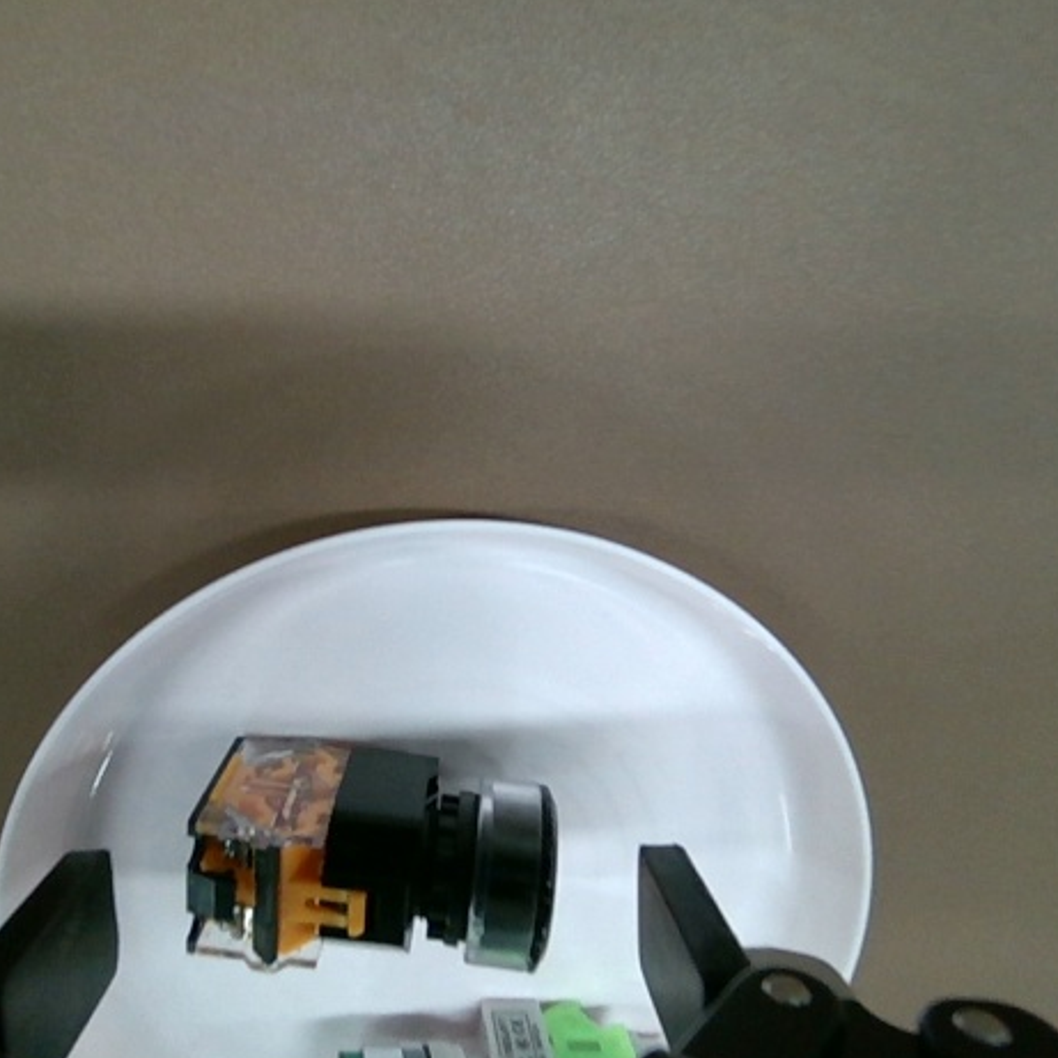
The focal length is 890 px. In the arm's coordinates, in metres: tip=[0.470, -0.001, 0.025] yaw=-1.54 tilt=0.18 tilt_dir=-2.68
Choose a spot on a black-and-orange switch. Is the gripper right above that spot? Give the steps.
Black-and-orange switch: pixel (361, 850)
Where the gripper would land: (375, 863)
Gap right in the image ~ -0.003 m
Gap up in the image ~ 0.008 m
Image right, in the arm's axes = (cos(yaw), sin(yaw)) = (cos(-1.54), sin(-1.54)) = (0.031, -1.000)
Image up, in the arm's axes = (-sin(yaw), cos(yaw)) = (1.000, 0.031)
Move = gap right * image right + gap up * image up = -0.003 * (0.031, -1.000) + 0.008 * (1.000, 0.031) = (0.008, 0.003) m
Goal = tip + move = (0.470, -0.001) + (0.008, 0.003) = (0.478, 0.002) m
Distance to move = sqrt(0.008**2 + 0.003**2) = 0.009 m
Lined up (within 0.02 m)? 0.009 < 0.02, so yes
